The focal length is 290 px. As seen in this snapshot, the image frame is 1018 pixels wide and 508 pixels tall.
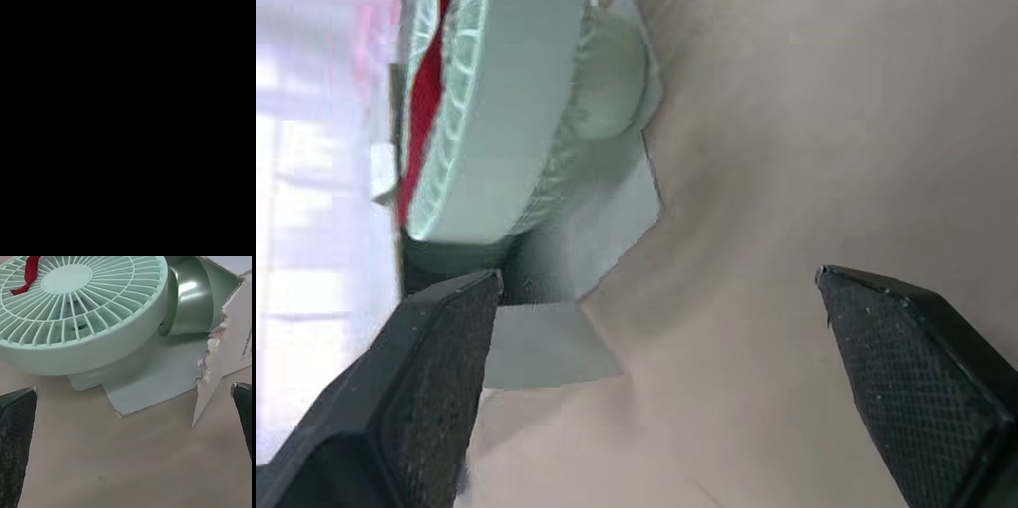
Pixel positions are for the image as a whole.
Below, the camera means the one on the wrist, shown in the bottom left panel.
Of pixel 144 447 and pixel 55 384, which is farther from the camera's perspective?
pixel 55 384

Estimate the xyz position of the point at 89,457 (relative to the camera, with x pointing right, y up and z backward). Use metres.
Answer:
(-0.025, -0.051, -0.195)

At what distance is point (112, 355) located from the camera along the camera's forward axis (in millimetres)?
177

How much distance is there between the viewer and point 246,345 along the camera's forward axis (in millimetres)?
209

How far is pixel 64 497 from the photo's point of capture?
0.178 metres

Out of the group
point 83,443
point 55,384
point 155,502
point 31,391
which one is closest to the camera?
point 31,391

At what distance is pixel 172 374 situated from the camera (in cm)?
23.9

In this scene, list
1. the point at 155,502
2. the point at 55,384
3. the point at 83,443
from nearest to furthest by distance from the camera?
the point at 155,502
the point at 83,443
the point at 55,384

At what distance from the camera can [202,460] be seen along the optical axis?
7.34 inches

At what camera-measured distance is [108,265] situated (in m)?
0.212

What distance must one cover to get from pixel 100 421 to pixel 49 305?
9.1cm

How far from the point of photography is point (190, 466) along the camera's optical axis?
0.606 ft

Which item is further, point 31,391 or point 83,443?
point 83,443

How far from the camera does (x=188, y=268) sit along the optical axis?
218 millimetres

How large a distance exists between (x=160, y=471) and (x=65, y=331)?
106mm

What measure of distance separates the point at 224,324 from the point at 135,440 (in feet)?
0.314

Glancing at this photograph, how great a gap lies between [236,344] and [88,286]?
0.112 m

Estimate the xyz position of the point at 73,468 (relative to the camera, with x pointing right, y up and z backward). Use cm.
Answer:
(-3.5, -5.7, -19.1)

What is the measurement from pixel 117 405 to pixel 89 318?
0.252ft

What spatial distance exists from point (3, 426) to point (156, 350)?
203mm

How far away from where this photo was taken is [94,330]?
0.166m

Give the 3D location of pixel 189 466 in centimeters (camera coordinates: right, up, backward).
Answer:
(4.0, -5.3, -18.4)
